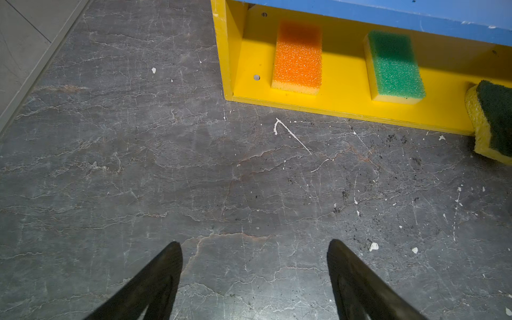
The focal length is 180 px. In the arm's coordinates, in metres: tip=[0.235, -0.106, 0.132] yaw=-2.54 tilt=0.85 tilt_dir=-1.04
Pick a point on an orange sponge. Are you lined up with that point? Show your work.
Orange sponge: at (297, 62)
Spot straight below the gripper: (246, 241)
Offset right in the image: about 0.070 m
Offset up in the image: about 0.221 m
Image right, in the arm's axes = (cos(yaw), sin(yaw)) = (cos(-2.54), sin(-2.54)) = (-0.824, -0.566)
Image up, in the arm's axes = (-sin(yaw), cos(yaw)) = (0.566, -0.824)
Move = offset right * image right + offset up * image up = 0.070 * (-0.824, -0.566) + 0.221 * (0.566, -0.824) = (0.067, -0.222) m
Target = tip + move = (0.235, -0.106) + (0.067, -0.222) = (0.302, -0.328) m
Length of the move = sqrt(0.067^2 + (-0.222)^2) = 0.232 m
Lined up (within 0.02 m)? 0.232 >= 0.02, so no
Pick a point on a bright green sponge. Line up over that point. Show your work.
Bright green sponge: at (392, 64)
Spot straight below the gripper: (246, 241)
Offset right in the image: about 0.214 m
Offset up in the image: about 0.224 m
Image right, in the arm's axes = (cos(yaw), sin(yaw)) = (cos(-2.54), sin(-2.54)) = (-0.824, -0.566)
Image up, in the arm's axes = (-sin(yaw), cos(yaw)) = (0.566, -0.824)
Move = offset right * image right + offset up * image up = 0.214 * (-0.824, -0.566) + 0.224 * (0.566, -0.824) = (-0.050, -0.306) m
Target = tip + move = (0.235, -0.106) + (-0.050, -0.306) = (0.185, -0.412) m
Length of the move = sqrt((-0.050)^2 + (-0.306)^2) = 0.310 m
Already lined up (within 0.02 m)? 0.310 >= 0.02, so no
